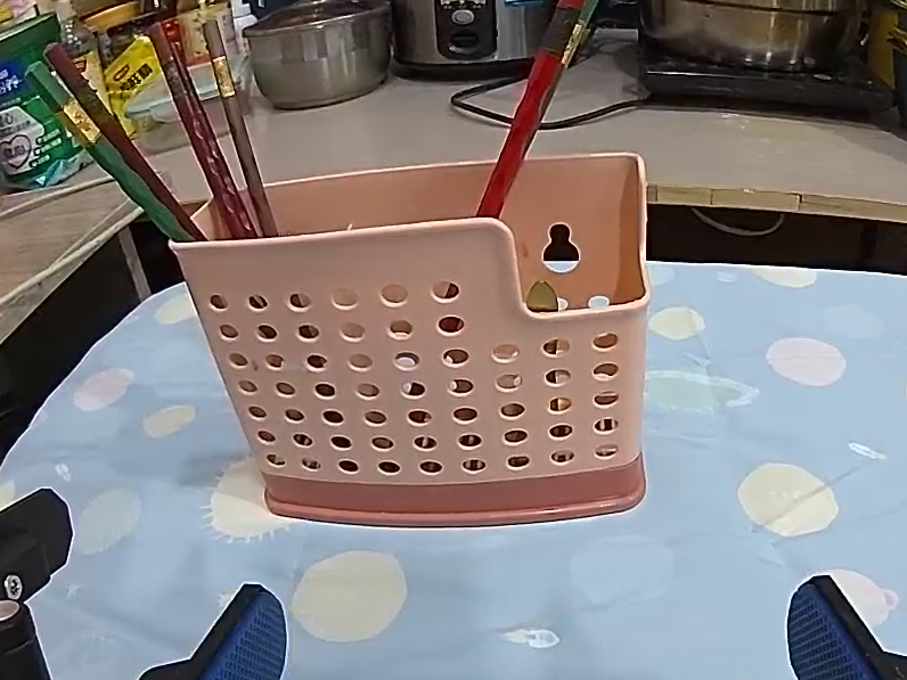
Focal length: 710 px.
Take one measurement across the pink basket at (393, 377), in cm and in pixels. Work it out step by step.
Physical size ≈ 16.0 cm
Opposite edges: (406, 168), (430, 524)
Size in the image = √((430 − 406)² + (524 − 168)²) = 357 px
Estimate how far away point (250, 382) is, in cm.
28.4
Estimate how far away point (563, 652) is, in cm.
26.5
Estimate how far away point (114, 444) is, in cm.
37.6
